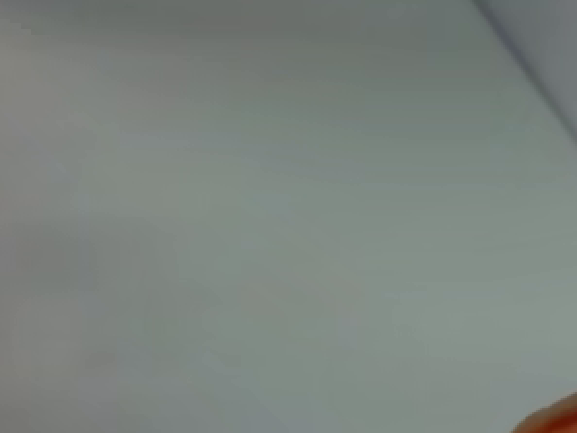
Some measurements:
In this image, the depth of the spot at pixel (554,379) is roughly 0.51 m.
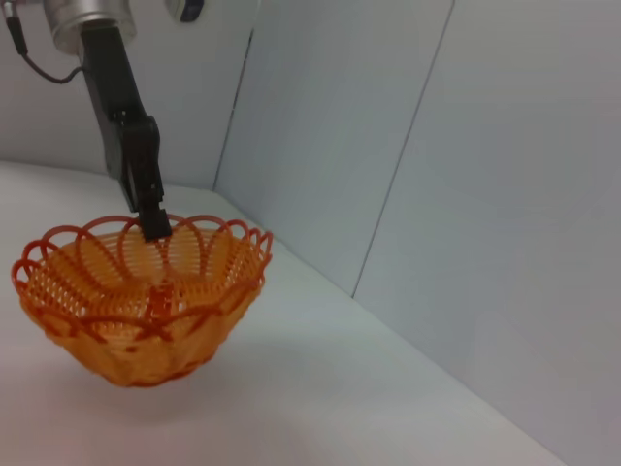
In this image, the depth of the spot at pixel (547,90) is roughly 0.48 m.
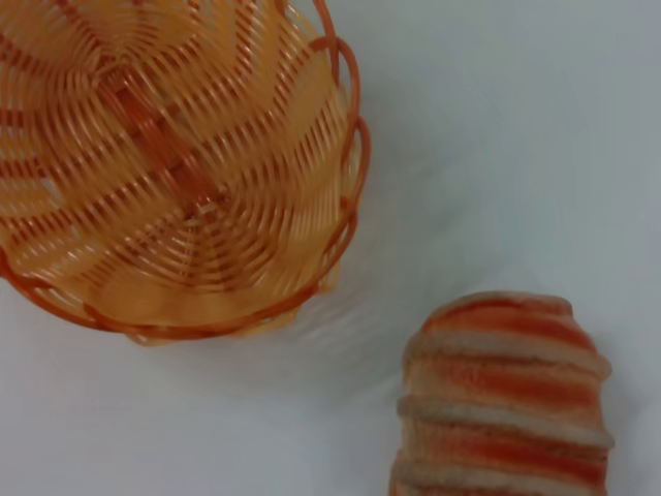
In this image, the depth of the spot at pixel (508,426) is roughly 0.17 m.
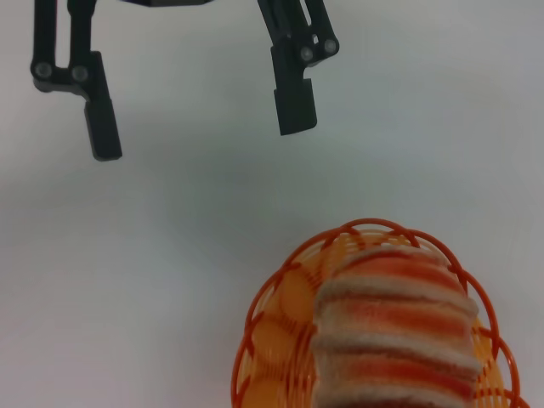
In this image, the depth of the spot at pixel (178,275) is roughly 0.28 m.
